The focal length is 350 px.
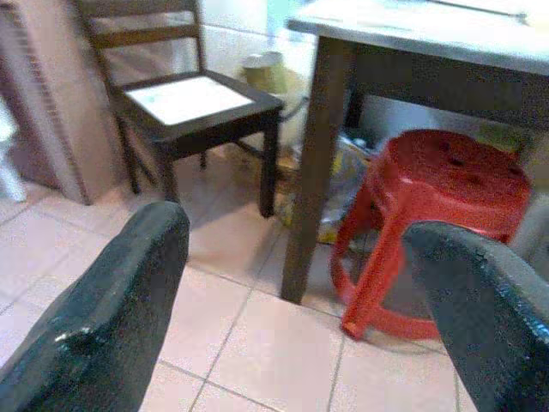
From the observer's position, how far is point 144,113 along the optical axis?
834 millimetres

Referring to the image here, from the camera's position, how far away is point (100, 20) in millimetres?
904

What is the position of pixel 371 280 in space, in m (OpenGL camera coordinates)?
(0.202, -0.160, -0.744)

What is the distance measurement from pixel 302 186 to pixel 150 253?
0.61 m

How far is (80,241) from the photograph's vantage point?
100.3cm

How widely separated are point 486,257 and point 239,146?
1063 millimetres

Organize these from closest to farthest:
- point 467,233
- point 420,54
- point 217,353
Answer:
point 467,233
point 420,54
point 217,353

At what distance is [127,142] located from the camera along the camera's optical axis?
104.6cm

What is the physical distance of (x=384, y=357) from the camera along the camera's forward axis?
0.82 metres

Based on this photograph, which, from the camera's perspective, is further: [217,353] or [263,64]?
[263,64]

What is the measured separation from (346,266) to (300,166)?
0.47 m

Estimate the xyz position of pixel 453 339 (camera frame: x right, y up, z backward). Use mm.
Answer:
(41, -32, -82)

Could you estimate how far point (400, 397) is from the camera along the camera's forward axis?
2.491 ft

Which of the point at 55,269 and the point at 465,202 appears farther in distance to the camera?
the point at 55,269

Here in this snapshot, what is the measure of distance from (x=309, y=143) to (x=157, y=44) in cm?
87.4

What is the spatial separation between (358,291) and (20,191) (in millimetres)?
1066

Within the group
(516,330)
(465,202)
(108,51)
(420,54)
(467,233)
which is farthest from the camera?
(108,51)

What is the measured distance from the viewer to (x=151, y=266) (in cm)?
7.3

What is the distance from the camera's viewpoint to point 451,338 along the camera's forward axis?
0.08m

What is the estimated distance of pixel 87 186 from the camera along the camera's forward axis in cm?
109.4

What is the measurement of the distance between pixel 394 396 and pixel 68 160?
41.56 inches

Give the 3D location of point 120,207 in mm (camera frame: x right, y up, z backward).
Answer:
(-509, -6, -1127)

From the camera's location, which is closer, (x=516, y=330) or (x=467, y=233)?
(x=516, y=330)
